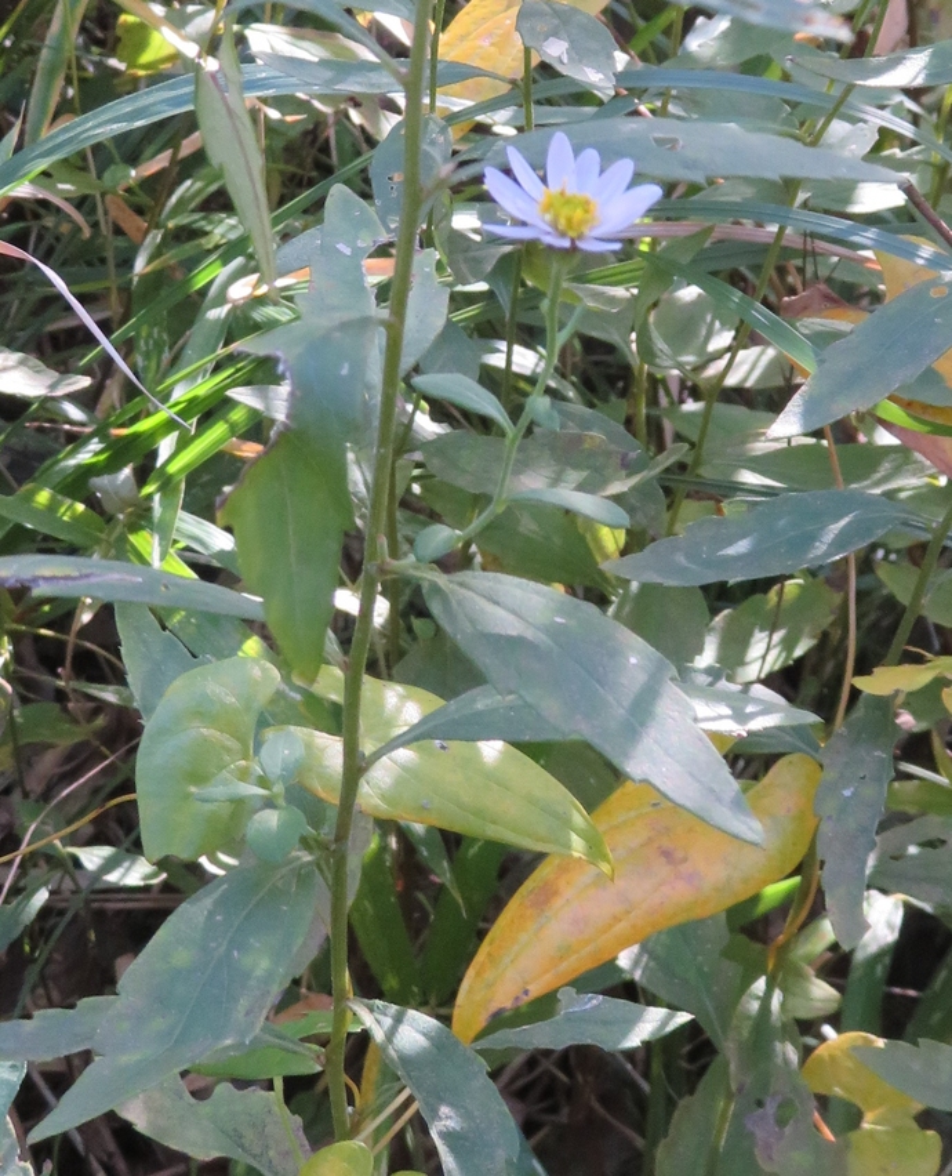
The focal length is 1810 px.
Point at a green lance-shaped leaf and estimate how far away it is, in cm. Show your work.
Location: (697, 151)
Opposite edges: (498, 147), (891, 171)
Apparent size = sqrt((891 - 498)**2 + (171 - 147)**2) = 394 px
Physical size ~ 5.1 cm
Depth = focal length * physical size / apparent size = 1810 * 5.1 / 394 = 23.4 cm
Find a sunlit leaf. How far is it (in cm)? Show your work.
Location: (589, 686)
Opposite edges: (432, 573), (758, 830)
Apparent size = sqrt((758 - 432)**2 + (830 - 573)**2) = 415 px
Physical size ~ 5.6 cm
Depth = focal length * physical size / apparent size = 1810 * 5.6 / 415 = 24.4 cm
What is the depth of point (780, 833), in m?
0.358
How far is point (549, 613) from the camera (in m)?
0.249
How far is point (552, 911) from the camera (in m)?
0.341
